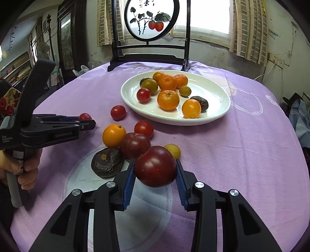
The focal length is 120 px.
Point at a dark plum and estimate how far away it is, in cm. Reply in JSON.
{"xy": [155, 166], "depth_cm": 9.6}
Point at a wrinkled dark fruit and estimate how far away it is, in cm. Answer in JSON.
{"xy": [107, 164], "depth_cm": 13.9}
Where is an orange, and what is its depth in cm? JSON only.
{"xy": [114, 135], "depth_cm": 15.9}
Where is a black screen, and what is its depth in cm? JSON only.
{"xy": [150, 58], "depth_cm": 45.2}
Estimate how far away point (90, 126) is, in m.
0.191
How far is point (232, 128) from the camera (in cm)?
20.7
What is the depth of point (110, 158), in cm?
14.4
